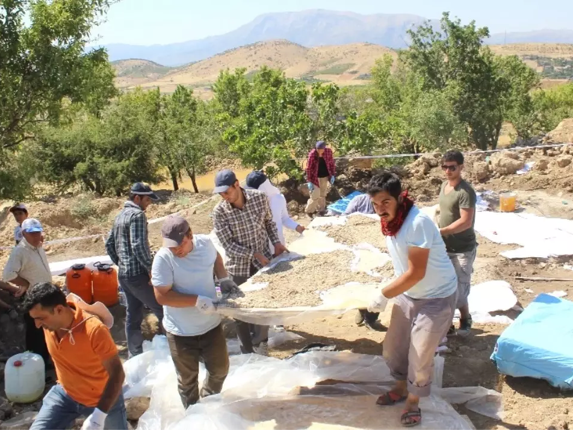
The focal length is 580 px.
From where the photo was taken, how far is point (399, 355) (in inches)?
148

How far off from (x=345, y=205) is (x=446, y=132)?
22.7ft

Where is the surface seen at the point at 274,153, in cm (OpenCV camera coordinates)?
(-25, -134, 1253)

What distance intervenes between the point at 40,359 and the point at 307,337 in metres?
2.31

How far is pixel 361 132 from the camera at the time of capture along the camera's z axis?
13.2 meters

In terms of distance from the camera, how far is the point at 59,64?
18.9ft

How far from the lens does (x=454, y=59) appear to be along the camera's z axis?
19.4 m

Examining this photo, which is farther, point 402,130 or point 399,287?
point 402,130

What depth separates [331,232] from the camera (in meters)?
5.29

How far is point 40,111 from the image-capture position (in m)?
5.95

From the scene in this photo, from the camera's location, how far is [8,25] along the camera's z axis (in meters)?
5.63

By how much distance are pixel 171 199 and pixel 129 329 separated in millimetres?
10997

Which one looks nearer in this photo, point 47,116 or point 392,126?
point 47,116

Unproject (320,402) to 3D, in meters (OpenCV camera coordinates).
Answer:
(0.23, 1.28, 3.95)

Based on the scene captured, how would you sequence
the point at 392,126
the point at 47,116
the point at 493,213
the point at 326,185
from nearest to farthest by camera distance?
the point at 47,116 → the point at 493,213 → the point at 326,185 → the point at 392,126

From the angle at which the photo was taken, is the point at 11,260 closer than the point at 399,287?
No

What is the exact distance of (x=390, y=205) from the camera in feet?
10.8

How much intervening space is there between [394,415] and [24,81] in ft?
15.2

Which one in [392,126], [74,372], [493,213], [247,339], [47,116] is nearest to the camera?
[74,372]

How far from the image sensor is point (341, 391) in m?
4.12

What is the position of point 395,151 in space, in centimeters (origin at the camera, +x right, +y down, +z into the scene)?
(350, -204, 1841)

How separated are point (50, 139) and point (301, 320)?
48.9ft

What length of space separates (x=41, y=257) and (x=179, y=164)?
43.9 ft
